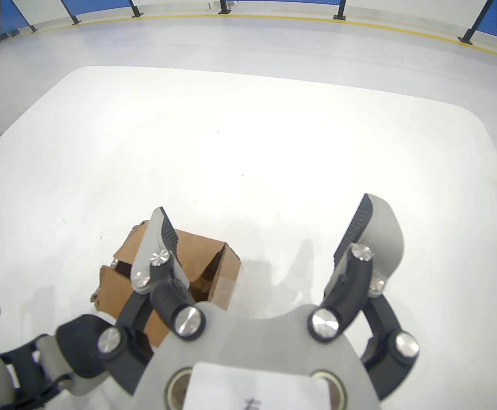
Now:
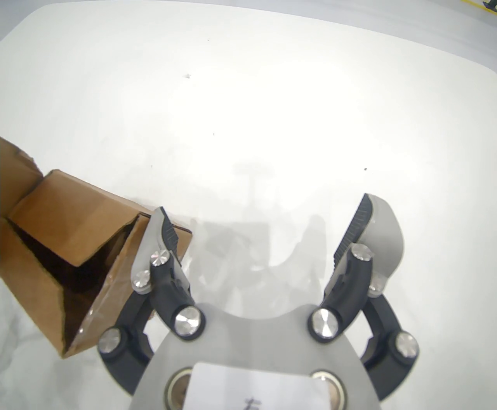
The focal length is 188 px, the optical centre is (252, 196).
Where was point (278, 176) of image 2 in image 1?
[298, 208]
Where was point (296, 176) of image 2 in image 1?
[312, 206]
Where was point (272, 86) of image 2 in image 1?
[285, 137]
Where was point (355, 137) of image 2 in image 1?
[355, 174]
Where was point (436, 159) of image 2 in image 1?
[423, 188]
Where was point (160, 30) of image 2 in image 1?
[191, 95]
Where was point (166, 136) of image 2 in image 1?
[205, 179]
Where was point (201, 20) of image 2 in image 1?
[223, 87]
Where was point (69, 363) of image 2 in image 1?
hidden
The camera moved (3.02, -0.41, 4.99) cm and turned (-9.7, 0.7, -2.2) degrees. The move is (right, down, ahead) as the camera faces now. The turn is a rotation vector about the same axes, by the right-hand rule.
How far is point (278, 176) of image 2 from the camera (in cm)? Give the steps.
Same point in image 1: (298, 208)
Lens distortion: small
Without the rotation = (298, 208) rotated by (9.7, -0.7, 2.2) degrees = (296, 178)
Parallax in x = 296 - 278 = 18 px
Pixels from centre = 296 - 252 = 44 px
Depth = (focal length · move right - pixels from centre · move ahead) / parallax = (188 · 3.02 - 44 · 4.99) / 18 = (567.76 - 219.56) / 18 = 348.2 / 18 = 19.3 cm
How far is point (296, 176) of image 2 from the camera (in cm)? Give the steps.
Same point in image 1: (312, 206)
Lens distortion: small
Without the rotation = (312, 206) rotated by (9.7, -0.7, 2.2) degrees = (310, 176)
Parallax in x = 310 - 296 = 14 px
Pixels from centre = 310 - 252 = 58 px
Depth = (focal length · move right - pixels from centre · move ahead) / parallax = (188 · 3.02 - 58 · 4.99) / 14 = (567.76 - 289.42) / 14 = 278.34 / 14 = 19.9 cm
